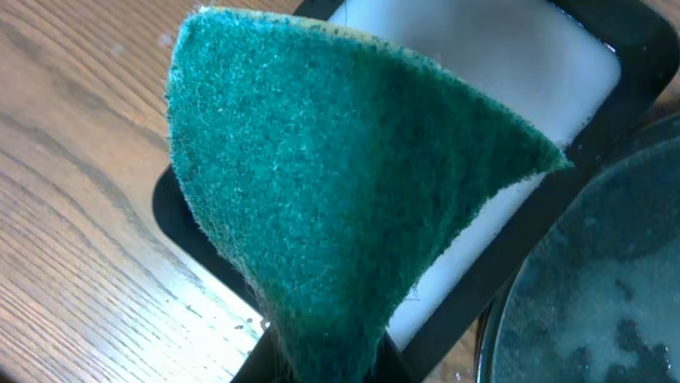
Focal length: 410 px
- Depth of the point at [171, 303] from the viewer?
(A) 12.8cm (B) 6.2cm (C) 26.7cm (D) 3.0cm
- C
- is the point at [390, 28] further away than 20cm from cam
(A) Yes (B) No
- A
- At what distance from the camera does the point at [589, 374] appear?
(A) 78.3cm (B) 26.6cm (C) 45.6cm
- B
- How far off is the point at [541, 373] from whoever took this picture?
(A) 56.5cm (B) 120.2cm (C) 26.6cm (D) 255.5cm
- C
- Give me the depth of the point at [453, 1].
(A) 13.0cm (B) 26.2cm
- B
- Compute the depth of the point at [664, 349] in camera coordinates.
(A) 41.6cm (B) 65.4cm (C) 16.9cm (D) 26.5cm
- D
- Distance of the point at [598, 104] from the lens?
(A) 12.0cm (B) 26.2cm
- B
